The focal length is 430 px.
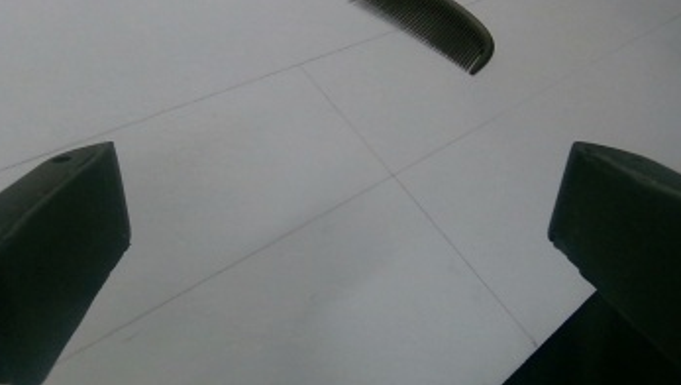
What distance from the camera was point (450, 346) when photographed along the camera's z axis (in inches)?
7.61

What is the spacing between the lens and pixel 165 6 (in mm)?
263

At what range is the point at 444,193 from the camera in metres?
0.238

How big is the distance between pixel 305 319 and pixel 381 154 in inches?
4.08

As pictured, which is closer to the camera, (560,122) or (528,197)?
(528,197)

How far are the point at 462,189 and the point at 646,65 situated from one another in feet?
0.753

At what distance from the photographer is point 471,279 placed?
0.703ft

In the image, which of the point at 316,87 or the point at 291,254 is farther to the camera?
the point at 316,87

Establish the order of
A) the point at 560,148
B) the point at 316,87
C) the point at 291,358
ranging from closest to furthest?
the point at 291,358 < the point at 316,87 < the point at 560,148

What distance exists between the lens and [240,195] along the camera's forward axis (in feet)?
0.678

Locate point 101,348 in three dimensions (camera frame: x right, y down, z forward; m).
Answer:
(-0.092, 0.060, 0.157)

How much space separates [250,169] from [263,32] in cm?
10.7

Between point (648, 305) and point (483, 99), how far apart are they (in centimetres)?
23.4

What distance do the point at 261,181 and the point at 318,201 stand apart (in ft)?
0.100

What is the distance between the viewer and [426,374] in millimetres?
184

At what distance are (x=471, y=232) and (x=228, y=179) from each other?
0.424ft

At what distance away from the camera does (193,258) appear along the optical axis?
0.185 m

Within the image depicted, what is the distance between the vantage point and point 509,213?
242mm

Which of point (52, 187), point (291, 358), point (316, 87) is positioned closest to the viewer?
point (52, 187)

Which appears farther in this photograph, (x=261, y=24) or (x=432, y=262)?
(x=261, y=24)

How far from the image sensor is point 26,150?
19.1 cm

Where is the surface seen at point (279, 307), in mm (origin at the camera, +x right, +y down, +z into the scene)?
(-27, 50, 183)

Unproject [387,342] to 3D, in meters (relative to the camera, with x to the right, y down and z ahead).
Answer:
(0.020, 0.066, 0.187)
